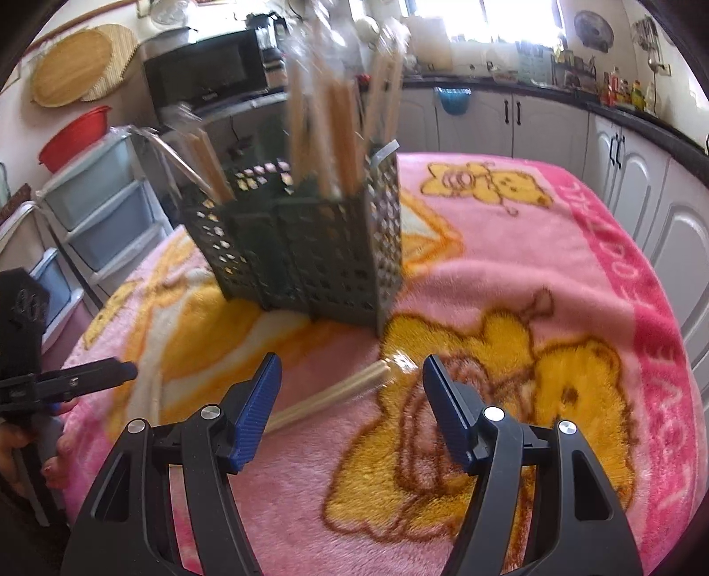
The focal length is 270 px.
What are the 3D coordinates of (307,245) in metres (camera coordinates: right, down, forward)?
(-0.028, -0.029, 0.168)

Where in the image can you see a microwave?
(208, 75)

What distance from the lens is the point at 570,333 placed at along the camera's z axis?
0.16 metres

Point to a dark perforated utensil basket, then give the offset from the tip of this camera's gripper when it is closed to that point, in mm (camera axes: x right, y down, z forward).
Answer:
(310, 253), offset (-27, -61, 43)

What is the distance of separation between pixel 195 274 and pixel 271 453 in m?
0.26

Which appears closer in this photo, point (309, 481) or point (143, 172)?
point (309, 481)

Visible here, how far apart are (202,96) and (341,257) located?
2.771 feet

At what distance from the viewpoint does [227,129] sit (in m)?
1.06

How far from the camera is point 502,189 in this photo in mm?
342

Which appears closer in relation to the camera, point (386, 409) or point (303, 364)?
point (386, 409)

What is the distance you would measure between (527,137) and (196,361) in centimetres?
149.5

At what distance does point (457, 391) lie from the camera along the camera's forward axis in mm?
87

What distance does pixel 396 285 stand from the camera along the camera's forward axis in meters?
0.22

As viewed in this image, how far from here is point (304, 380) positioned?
0.594ft

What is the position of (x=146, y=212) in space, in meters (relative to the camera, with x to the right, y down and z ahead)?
(-0.637, -0.244, 0.642)

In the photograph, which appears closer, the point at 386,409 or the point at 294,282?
the point at 386,409

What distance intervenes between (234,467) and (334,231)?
12.6cm

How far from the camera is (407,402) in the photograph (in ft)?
0.51

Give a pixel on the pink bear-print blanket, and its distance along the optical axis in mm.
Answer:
[554,275], 195 mm

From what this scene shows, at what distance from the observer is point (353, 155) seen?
4.17 inches
